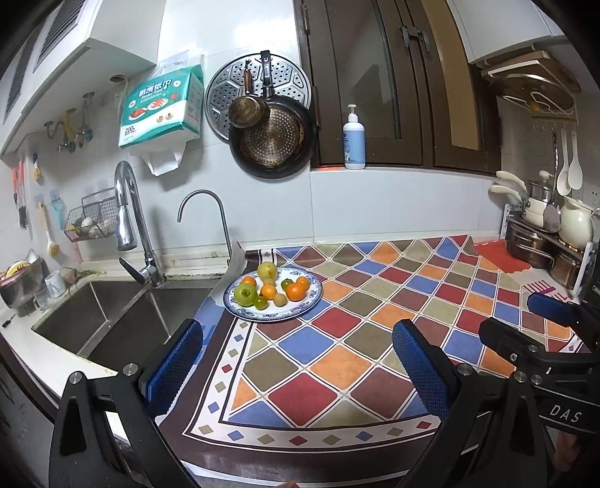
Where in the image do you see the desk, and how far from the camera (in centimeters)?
[300, 360], 32.6 centimeters

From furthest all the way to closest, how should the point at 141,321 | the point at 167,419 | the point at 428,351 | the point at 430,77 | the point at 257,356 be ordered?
1. the point at 430,77
2. the point at 141,321
3. the point at 257,356
4. the point at 167,419
5. the point at 428,351

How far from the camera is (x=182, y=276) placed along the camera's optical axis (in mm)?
647

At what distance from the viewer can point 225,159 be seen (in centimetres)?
57.4

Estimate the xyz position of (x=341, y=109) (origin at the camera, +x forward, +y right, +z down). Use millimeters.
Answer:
(574, 131, -432)

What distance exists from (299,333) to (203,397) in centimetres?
19.6

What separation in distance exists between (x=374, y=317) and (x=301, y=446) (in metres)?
0.27

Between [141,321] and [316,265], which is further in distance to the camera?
[316,265]

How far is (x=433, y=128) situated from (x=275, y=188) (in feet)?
1.80

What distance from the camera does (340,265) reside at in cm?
61.5

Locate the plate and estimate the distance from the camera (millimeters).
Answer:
[313,300], 453 millimeters

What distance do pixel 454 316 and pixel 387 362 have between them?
0.19 metres

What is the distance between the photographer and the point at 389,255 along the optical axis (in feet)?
2.05

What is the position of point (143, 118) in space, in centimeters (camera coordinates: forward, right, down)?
(41.8, -39.7, -35.4)

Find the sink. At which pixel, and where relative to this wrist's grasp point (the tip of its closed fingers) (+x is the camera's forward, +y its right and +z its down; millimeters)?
(112, 311), offset (358, -531, 126)

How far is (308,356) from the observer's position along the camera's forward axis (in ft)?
1.10

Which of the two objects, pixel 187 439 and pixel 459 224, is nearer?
pixel 187 439

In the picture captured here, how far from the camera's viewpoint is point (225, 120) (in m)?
0.52

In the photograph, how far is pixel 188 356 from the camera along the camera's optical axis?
87mm

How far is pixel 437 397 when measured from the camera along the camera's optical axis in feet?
0.20
